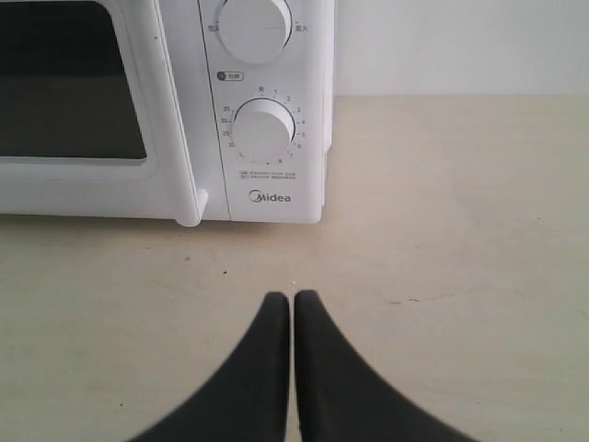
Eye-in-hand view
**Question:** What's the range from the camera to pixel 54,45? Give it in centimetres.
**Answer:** Approximately 33.0 cm.

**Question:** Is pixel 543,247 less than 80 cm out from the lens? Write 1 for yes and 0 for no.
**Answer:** 1

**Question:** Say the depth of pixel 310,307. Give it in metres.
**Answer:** Close to 0.105 m.

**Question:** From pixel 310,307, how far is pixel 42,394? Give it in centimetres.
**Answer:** Close to 27.2 cm.

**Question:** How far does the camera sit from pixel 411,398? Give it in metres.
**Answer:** Somewhere near 0.285 m.

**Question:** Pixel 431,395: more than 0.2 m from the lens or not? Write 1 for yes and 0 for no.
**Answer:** 1

